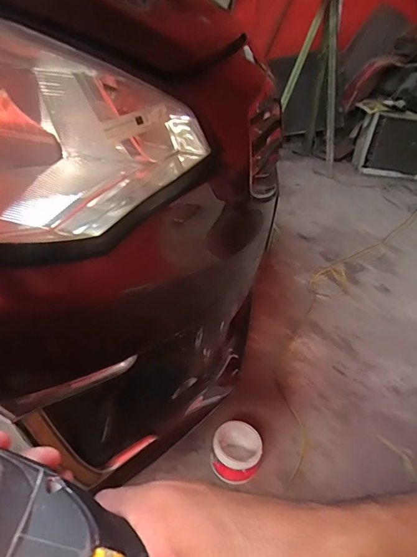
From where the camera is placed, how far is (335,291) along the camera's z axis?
1541 millimetres

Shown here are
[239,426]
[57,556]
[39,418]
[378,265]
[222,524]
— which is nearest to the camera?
[57,556]

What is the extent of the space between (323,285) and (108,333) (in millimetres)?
1041

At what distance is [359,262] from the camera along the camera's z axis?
182.5cm

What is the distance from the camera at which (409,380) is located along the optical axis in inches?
47.73

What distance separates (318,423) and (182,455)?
36.1 cm

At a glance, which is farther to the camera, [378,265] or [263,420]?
[378,265]

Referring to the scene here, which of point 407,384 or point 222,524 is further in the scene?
point 407,384

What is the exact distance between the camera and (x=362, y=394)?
1154mm

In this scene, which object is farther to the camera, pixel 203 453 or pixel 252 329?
pixel 252 329

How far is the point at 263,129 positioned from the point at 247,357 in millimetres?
606

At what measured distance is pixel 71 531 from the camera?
210mm

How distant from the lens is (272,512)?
0.789 ft

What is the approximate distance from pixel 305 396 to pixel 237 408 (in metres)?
0.218

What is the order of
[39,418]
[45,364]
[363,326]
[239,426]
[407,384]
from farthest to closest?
[363,326]
[407,384]
[239,426]
[45,364]
[39,418]

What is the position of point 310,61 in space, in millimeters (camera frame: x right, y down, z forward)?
(610, -1288, 2492)

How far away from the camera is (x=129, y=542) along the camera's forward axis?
229mm

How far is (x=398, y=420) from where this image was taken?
110.8cm

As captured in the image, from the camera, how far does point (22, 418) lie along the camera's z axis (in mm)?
408

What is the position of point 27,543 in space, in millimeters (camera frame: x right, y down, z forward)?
(-88, 128, 203)

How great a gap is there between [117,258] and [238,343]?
1.166 feet

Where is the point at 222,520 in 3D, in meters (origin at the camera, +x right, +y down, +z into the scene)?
(0.008, 0.133, 0.230)

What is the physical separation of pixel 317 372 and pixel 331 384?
0.167ft
